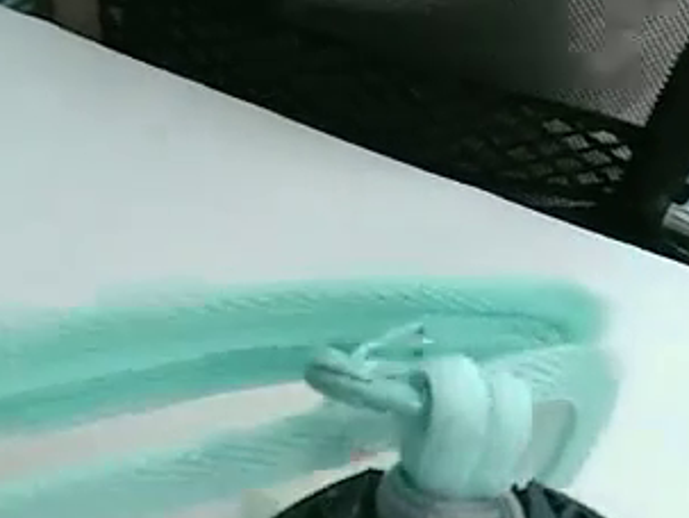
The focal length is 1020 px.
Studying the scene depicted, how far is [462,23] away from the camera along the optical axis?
0.694 m

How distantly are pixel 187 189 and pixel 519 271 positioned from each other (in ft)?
0.484

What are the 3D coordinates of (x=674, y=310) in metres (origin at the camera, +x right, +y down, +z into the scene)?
(0.149, 0.022, 0.451)

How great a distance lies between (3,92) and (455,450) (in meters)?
0.399

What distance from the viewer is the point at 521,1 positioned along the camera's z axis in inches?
26.07

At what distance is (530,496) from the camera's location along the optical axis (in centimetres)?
13.1

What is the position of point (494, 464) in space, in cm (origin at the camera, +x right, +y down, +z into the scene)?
(1.9, 2.6, 12.7)

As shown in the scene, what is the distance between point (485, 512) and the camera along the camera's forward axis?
12.7 cm

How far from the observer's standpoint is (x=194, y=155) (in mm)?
471

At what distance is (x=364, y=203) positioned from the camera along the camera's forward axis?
1.533ft

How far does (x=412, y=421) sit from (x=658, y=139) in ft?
1.841

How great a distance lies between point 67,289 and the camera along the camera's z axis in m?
0.403

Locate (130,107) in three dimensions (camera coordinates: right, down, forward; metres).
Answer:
(-0.095, -0.067, 0.487)

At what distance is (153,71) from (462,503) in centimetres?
41.3

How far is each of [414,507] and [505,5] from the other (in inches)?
23.00

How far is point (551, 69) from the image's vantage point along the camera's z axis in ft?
2.212

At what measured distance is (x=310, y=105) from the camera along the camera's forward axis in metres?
0.785

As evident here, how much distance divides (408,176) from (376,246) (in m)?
0.053
